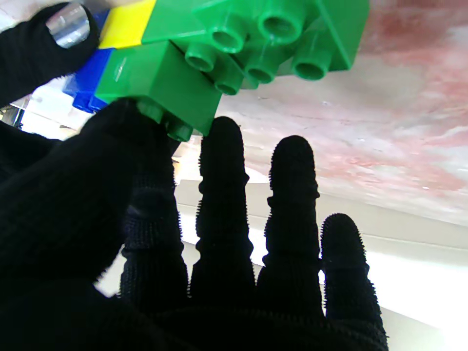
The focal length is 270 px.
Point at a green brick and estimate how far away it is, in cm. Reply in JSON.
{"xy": [149, 74], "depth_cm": 8.4}
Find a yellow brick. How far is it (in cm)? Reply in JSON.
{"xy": [127, 17], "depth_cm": 9.6}
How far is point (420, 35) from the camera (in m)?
0.080
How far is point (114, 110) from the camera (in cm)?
8.1
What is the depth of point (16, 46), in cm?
9.6
